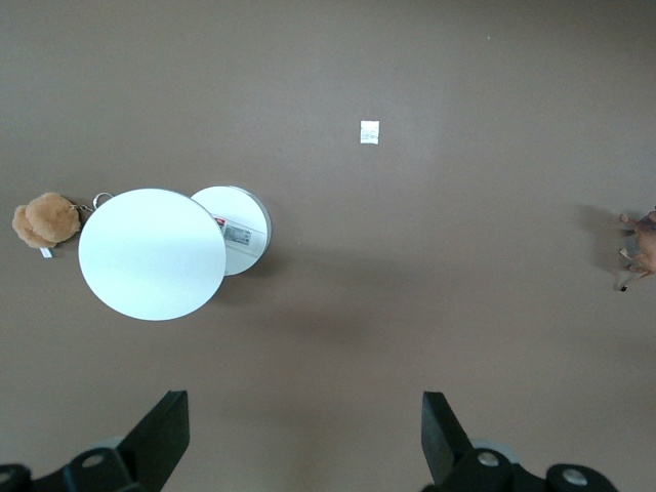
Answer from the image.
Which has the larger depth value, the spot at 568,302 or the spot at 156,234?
the spot at 568,302
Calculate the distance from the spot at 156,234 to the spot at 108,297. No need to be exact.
69 mm
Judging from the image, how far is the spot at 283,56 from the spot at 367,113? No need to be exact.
130 mm
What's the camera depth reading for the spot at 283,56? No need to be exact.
511 mm
